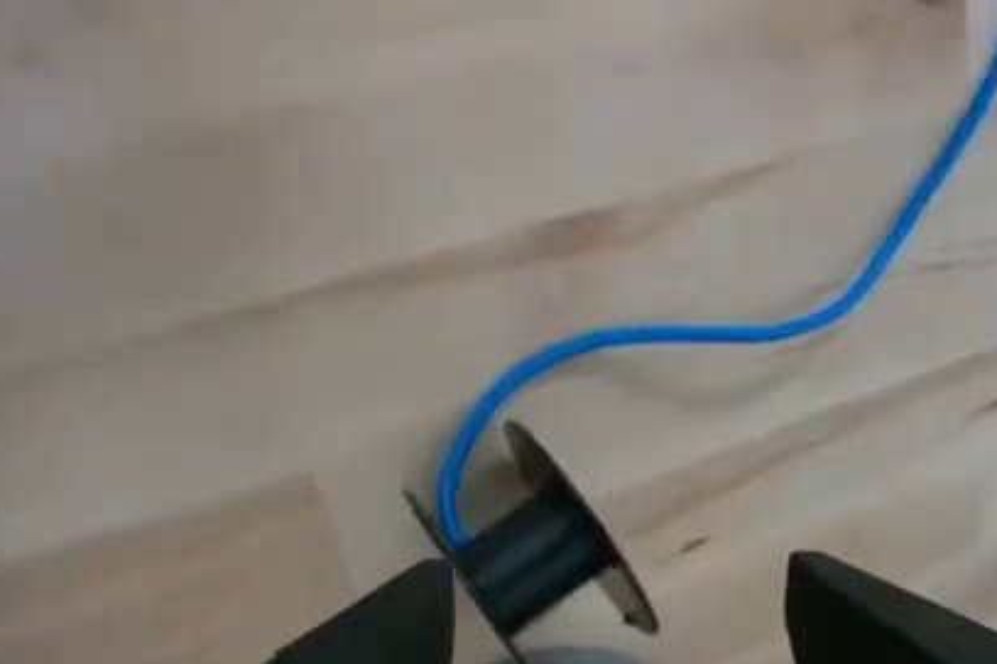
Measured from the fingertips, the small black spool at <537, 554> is 10.0 cm away.
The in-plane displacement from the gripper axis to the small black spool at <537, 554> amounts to 1.1 cm left and 4.2 cm down.
